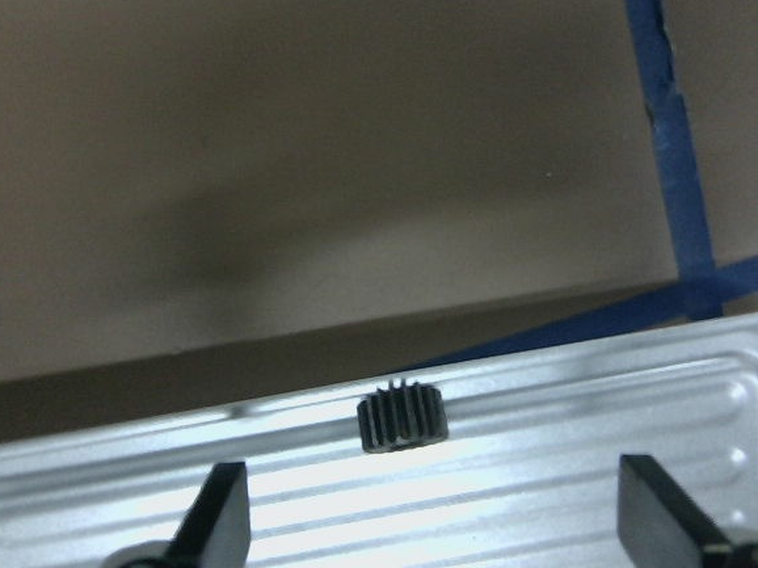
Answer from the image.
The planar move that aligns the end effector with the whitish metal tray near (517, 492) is 0.025 meters right and 0.010 meters down.
